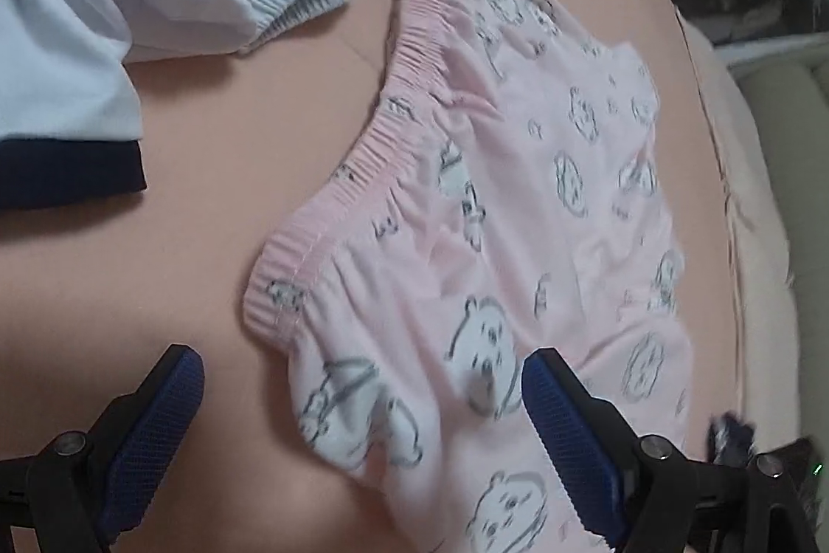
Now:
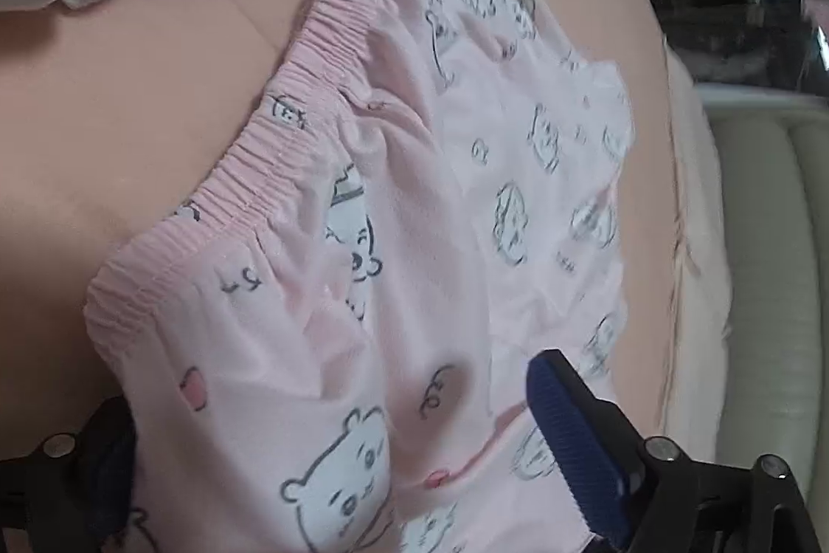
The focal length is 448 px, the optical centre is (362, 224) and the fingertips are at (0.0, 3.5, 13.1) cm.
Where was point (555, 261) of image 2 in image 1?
[612, 211]
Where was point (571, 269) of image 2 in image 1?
[627, 216]
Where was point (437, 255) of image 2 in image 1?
[521, 199]
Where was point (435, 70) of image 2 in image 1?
[492, 70]
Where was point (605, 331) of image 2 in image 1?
[666, 269]
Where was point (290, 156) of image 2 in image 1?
[407, 136]
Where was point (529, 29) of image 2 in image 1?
[552, 27]
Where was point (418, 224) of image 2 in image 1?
[507, 177]
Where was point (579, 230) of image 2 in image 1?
[627, 185]
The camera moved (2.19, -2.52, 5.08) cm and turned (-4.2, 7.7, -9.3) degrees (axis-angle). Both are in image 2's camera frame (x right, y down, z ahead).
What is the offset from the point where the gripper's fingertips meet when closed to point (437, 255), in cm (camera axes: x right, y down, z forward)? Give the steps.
Match in image 1: (521, 199)
Lens distortion: small
Without the rotation = (521, 199) rotated by (4.2, -7.7, 9.3) degrees = (461, 188)
Shift in y = 188 − 255 = -67 px
Pixels from centre = 188 − 224 = -36 px
Depth = (focal length × move down − pixels from centre × move ahead) ÷ shift = (448 × (-2.52) − (-36) × 5.08) ÷ (-67) = (-1128.96 − (-182.88)) ÷ (-67) = -946.08 ÷ (-67) = 14.1 cm
Right of the camera = (x − centre x) × depth ÷ focal length = (437 − 362) × 14.1 ÷ 448 = 2.4 cm
Down from the camera = (y − centre y) × depth ÷ focal length = (255 − 224) × 14.1 ÷ 448 = 1.0 cm
From the fingertips = (right, down, depth) − fingertips = (2.4, 1.0, 14.1) − (0.0, 3.5, 13.1) = (2.4, -2.5, 1.0) cm
Is that point where the fingertips would close? no
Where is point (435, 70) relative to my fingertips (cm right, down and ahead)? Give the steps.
Match in image 1: (492, 70)
Lens distortion: too large to triangulate
Depth by eye ≈ 16.8 cm
Right of the camera ≈ 2.9 cm
Down from the camera ≈ -6.1 cm
From the fingertips = (right, down, depth) − fingertips = (2.9, -6.1, 16.8) − (0.0, 3.5, 13.1) = (2.9, -9.6, 3.7) cm
Is that point where the fingertips would close? no
